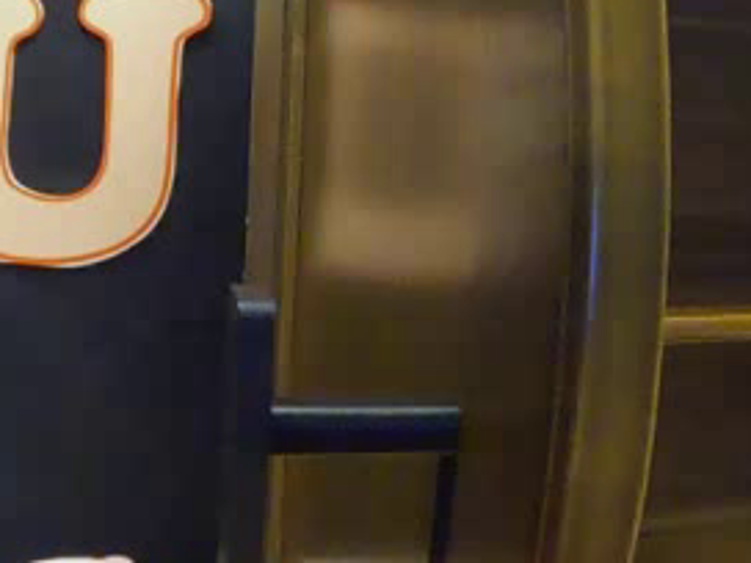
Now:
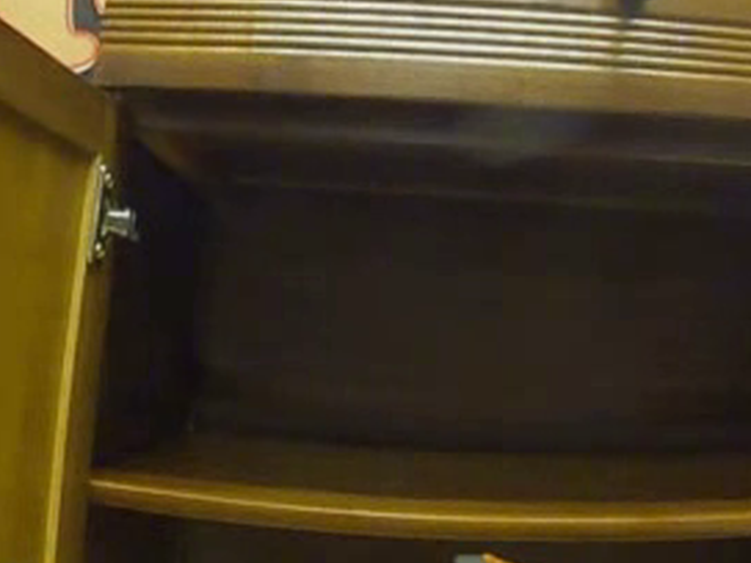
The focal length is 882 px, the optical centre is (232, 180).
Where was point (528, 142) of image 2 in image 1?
out of view
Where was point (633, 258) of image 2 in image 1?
[698, 86]
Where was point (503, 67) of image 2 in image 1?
out of view
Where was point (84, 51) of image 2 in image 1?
out of view
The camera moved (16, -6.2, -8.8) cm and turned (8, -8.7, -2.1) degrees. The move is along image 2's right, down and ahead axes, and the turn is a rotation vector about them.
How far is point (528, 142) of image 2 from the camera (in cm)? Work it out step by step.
In image 1: out of view, so can't triangulate
Depth ≈ 44.4 cm
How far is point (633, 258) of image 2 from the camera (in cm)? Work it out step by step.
In image 1: (698, 86)
Lens distortion: too large to triangulate
Depth ≈ 72.4 cm
